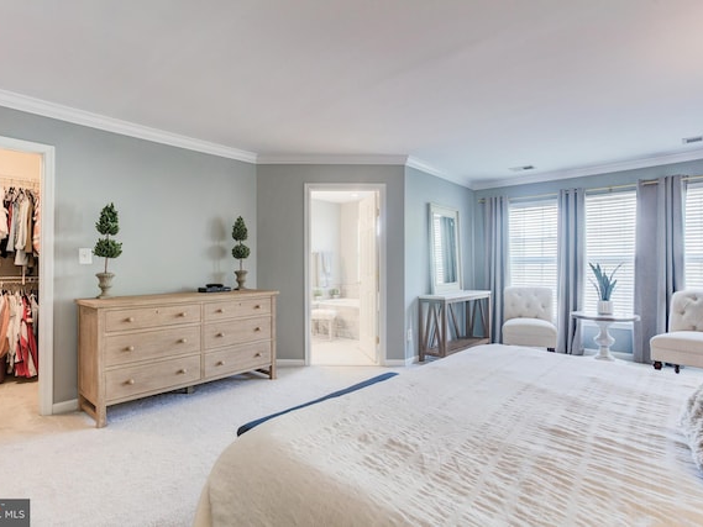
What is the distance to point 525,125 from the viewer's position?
3.53 meters

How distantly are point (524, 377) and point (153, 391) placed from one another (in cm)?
267

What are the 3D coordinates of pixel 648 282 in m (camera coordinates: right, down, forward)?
(3.44, 0.22, 4.67)

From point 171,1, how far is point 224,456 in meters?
1.98

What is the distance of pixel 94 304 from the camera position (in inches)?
109

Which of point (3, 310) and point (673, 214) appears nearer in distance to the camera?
point (3, 310)

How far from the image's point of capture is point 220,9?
1885 millimetres

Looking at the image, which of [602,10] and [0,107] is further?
[0,107]

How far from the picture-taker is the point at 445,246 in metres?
5.32

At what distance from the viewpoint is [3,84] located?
103 inches

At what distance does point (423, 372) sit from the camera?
1.96 m

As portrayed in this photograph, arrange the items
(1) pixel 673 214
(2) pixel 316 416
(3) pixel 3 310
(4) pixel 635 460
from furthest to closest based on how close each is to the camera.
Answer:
(1) pixel 673 214 → (3) pixel 3 310 → (2) pixel 316 416 → (4) pixel 635 460

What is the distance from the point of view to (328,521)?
3.02 feet

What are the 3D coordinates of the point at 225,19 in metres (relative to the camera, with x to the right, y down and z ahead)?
(-0.64, -1.23, 1.96)

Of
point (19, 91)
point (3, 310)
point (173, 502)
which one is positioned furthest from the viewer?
point (3, 310)

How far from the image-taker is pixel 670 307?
4.47m

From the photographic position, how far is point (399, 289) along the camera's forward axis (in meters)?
4.53

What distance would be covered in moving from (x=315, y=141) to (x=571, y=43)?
2.32 metres

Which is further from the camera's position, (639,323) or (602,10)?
(639,323)

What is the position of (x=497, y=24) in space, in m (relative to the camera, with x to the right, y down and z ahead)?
(0.74, -1.22, 2.03)

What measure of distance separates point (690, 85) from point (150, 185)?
4.30 m

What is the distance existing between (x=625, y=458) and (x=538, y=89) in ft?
8.20

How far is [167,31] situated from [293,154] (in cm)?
232
